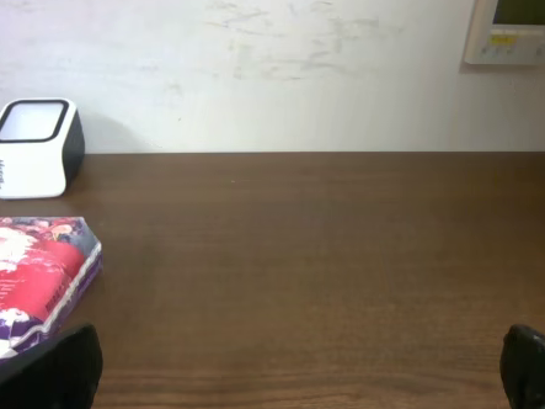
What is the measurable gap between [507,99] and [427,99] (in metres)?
0.134

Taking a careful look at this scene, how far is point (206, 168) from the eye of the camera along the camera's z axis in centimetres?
57.7

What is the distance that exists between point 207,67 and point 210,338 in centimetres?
39.0

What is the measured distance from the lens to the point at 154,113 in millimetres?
594

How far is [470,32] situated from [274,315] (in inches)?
19.23

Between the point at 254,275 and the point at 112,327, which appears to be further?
the point at 254,275

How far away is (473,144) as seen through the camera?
2.122ft

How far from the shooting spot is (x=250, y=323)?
0.326 m

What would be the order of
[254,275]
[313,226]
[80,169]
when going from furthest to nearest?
[80,169], [313,226], [254,275]

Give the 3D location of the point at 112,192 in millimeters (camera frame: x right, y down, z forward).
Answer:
(-199, -15, 512)

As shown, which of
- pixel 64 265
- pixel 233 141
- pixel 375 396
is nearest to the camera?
pixel 375 396

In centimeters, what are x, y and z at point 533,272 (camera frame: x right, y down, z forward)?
(26.1, 6.8, 38.2)

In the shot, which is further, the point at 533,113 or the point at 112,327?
the point at 533,113

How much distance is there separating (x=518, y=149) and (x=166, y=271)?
0.610 meters

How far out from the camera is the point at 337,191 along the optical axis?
523mm

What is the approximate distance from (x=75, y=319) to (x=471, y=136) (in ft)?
2.009

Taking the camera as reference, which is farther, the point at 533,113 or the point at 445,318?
the point at 533,113

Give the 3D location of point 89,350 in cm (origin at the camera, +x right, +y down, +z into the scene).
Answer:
(-4.2, 3.3, 9.4)

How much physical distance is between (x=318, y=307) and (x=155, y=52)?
16.21 inches

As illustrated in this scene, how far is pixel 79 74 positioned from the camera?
560 mm

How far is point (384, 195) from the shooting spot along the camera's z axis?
518mm

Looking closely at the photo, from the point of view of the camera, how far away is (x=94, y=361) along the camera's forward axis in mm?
97

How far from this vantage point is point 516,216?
47.7cm
